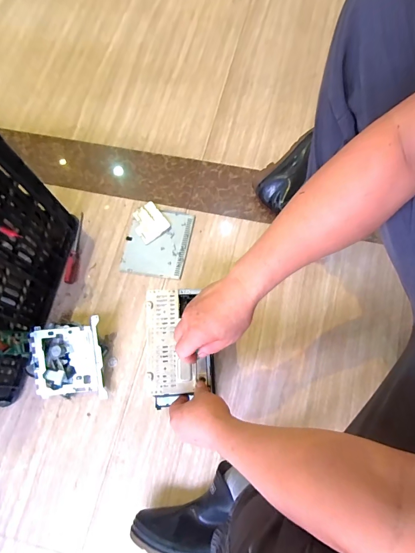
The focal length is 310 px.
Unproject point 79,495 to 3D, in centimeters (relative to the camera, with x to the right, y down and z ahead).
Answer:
(-27.3, 47.3, 63.7)

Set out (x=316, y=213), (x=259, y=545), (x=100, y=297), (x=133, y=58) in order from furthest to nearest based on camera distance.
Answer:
(x=133, y=58) > (x=100, y=297) > (x=316, y=213) > (x=259, y=545)

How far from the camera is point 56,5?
127.1 cm

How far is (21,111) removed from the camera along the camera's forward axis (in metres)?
1.077

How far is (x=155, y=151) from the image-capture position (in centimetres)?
96.3

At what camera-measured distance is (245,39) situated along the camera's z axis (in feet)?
3.620

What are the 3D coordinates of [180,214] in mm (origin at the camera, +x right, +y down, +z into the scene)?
(-63, -149, 862)

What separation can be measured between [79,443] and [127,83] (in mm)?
990

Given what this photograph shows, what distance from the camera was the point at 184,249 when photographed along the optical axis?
817mm

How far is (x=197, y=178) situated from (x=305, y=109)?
1.236ft

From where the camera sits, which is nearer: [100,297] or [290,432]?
[290,432]

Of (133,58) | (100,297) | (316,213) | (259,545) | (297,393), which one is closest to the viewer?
(259,545)

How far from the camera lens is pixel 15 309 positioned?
71.0cm

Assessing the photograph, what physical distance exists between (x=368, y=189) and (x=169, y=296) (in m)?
0.347

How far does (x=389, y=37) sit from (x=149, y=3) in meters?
1.149

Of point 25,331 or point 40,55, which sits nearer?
point 25,331

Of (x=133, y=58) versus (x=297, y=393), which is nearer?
(x=297, y=393)

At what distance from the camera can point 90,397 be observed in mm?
703

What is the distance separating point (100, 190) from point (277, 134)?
0.507 metres

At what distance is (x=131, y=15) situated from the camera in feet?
3.968

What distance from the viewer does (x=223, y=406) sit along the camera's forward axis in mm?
392

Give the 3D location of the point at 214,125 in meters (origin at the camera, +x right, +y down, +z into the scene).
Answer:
(0.029, -0.402, 0.959)

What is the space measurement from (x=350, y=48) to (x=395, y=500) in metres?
0.440
